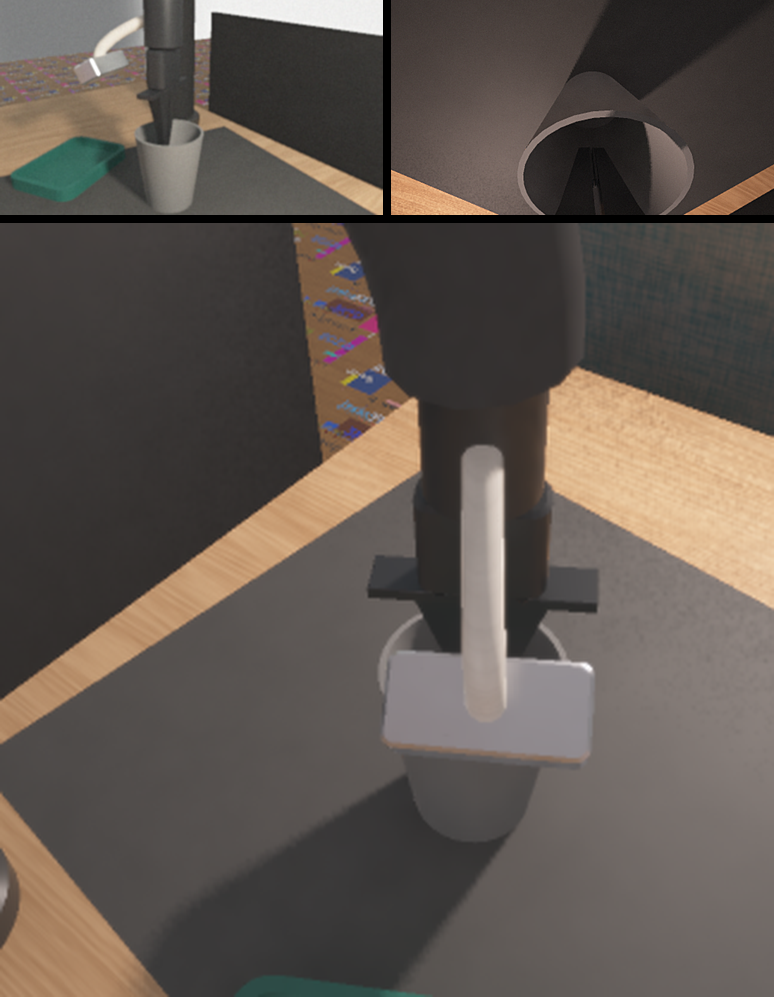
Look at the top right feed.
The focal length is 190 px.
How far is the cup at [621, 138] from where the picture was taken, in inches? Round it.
6 inches

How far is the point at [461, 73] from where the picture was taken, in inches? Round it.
7 inches

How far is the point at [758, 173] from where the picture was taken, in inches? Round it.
9 inches

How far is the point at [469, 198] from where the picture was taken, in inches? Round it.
10 inches

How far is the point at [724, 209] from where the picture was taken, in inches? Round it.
10 inches

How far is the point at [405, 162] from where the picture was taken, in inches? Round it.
8 inches

